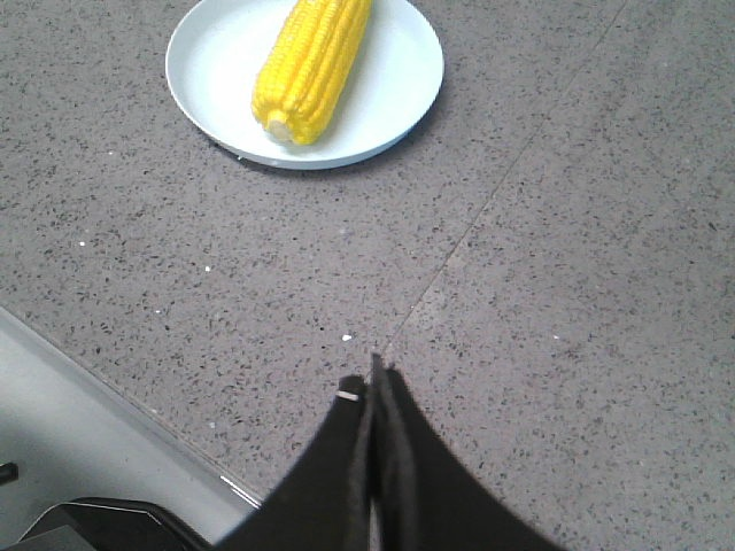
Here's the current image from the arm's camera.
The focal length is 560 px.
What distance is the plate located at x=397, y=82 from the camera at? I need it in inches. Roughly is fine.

About 16 inches from the camera.

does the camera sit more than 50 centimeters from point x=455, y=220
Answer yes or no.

no

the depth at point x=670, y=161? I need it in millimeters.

Looks like 376 millimeters.

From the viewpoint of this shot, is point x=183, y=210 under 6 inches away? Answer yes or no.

no

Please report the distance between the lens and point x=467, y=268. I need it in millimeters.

Somewhere near 328 millimeters.

